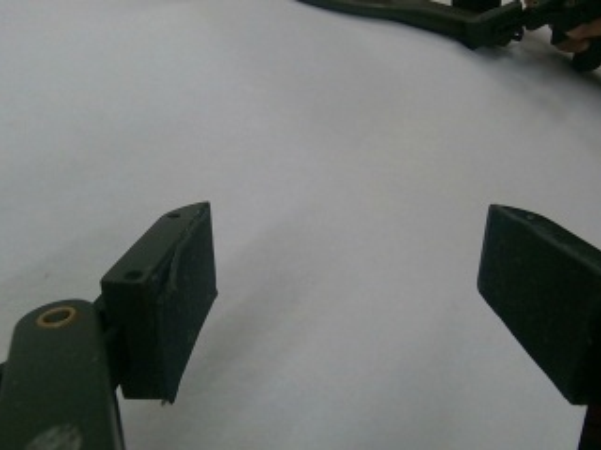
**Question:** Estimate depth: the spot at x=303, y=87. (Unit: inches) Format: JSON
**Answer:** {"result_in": 8.9}

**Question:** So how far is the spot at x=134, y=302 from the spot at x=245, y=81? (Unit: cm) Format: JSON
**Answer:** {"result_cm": 17.1}

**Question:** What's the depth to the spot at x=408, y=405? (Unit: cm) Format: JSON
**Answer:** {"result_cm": 14.9}

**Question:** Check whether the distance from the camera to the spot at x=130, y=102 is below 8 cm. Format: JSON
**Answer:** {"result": false}

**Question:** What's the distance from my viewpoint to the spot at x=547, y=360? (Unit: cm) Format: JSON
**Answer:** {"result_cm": 8.0}

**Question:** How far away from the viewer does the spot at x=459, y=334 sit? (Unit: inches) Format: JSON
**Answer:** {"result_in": 6.9}

